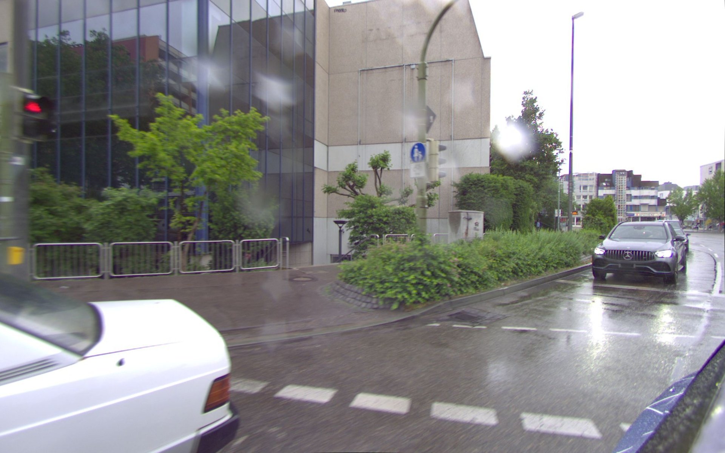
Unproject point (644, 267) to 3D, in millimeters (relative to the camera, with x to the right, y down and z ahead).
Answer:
(7558, 1137, 9888)

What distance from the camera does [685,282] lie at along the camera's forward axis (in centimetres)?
978

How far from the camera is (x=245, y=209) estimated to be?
421 inches

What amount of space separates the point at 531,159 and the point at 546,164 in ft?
9.12

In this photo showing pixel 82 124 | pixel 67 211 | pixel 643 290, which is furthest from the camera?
pixel 82 124

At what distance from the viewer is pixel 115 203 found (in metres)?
9.23

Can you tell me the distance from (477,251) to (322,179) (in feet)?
55.7

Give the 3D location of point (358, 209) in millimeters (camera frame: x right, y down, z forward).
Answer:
(43, -481, 14388)

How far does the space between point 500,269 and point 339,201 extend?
663 inches

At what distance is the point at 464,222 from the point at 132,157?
8.51 metres

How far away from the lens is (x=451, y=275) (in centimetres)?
717

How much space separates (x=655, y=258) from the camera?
31.4ft

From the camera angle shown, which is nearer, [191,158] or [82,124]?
[191,158]

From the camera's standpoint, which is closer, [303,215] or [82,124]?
[82,124]

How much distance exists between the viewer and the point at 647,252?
9.80 m

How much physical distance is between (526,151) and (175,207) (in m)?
30.3

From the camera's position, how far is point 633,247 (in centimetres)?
992

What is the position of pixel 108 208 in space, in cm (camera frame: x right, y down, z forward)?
(-609, -32, 917)

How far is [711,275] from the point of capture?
1079cm

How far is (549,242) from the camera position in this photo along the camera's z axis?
1117 centimetres

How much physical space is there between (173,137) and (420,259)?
6713mm

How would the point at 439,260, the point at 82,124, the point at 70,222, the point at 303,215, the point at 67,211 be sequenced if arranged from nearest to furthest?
1. the point at 439,260
2. the point at 70,222
3. the point at 67,211
4. the point at 82,124
5. the point at 303,215
